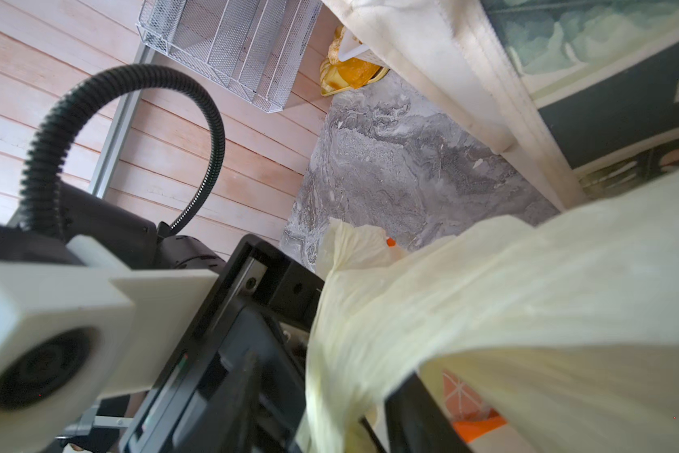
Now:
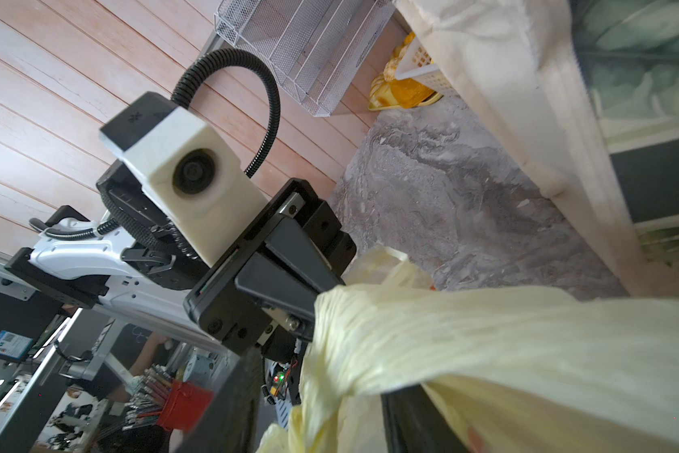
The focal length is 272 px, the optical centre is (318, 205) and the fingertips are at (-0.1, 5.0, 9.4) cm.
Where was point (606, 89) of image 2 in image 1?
[522, 46]
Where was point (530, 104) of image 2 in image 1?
[460, 70]
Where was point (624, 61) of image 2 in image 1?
[533, 14]
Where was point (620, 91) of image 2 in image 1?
[535, 45]
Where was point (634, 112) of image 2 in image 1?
[552, 64]
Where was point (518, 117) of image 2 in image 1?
[454, 84]
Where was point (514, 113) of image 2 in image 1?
[449, 80]
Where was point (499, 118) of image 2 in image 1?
[437, 87]
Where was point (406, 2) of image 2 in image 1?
out of view
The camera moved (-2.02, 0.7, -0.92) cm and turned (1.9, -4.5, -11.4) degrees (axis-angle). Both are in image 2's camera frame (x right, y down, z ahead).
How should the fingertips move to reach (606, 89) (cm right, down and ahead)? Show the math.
In image 1: (522, 46)
Lens distortion: small
Without the rotation = (522, 46) rotated by (-1.9, 4.5, 11.4) degrees = (582, 95)
Shift in x = 582 - 606 = -24 px
Pixels from centre = 582 - 318 = 264 px
Depth = (focal length · move right - pixels from centre · move ahead) / shift = (272 · (-2.02) - 264 · (-0.92)) / (-24) = (-549.44 - (-242.88)) / (-24) = -306.56 / (-24) = 12.8 cm
Right of the camera ≈ 13.7 cm
Down from the camera ≈ -5.1 cm
From the fingertips = (right, down, depth) - fingertips = (13.7, -5.1, 12.8) - (-0.1, 5.0, 9.4) = (13.8, -10.1, 3.4) cm
Between the fingers? no
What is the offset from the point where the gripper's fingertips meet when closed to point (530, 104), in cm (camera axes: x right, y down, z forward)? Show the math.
In image 1: (460, 70)
Lens distortion: small, but non-square pixels can throw off triangulation
Depth by eye ≈ 19.4 cm
Right of the camera ≈ 15.3 cm
Down from the camera ≈ -6.8 cm
From the fingertips = (right, down, depth) - fingertips = (15.3, -6.8, 19.4) - (-0.1, 5.0, 9.4) = (15.4, -11.8, 10.0) cm
Between the fingers? no
